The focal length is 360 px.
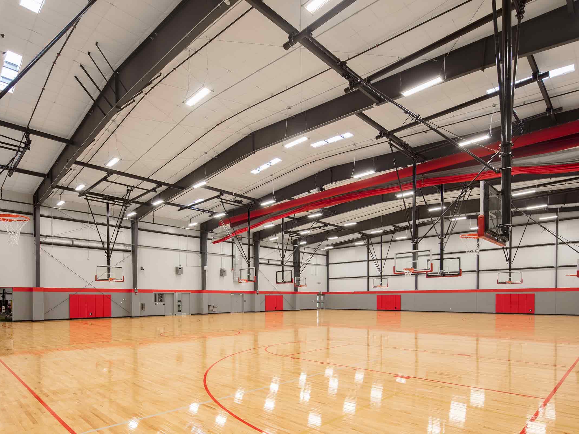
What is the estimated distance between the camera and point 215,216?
24.8 meters

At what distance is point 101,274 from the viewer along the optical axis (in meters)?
23.5

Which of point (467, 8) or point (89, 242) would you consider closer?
point (467, 8)

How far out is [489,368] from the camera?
334 inches

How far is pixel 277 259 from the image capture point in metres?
37.9

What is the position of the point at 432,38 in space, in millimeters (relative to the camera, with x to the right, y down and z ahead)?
(3953, -4989, 10344)

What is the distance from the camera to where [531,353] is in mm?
10771

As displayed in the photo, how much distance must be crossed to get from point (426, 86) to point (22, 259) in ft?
76.8

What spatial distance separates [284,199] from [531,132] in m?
12.7

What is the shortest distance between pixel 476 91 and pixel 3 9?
45.4ft

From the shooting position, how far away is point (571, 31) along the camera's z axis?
361 inches

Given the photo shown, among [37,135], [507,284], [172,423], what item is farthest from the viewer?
[507,284]

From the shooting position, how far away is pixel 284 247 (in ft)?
120

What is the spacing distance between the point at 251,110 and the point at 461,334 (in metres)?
12.6

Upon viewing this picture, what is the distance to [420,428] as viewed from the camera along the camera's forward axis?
4.71m

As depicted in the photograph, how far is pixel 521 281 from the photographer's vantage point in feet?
93.4

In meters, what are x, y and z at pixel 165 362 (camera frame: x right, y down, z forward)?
(-3.08, 3.62, 8.79)

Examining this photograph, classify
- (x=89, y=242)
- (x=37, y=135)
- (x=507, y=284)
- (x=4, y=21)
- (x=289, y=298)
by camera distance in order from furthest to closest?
(x=289, y=298) → (x=507, y=284) → (x=89, y=242) → (x=37, y=135) → (x=4, y=21)

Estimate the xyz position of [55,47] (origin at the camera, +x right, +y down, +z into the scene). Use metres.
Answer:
(-6.55, -4.74, 9.76)

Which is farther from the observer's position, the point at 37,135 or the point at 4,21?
the point at 37,135

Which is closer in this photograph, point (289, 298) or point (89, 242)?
point (89, 242)

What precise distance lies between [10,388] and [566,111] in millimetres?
18255

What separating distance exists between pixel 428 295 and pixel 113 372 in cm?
3201
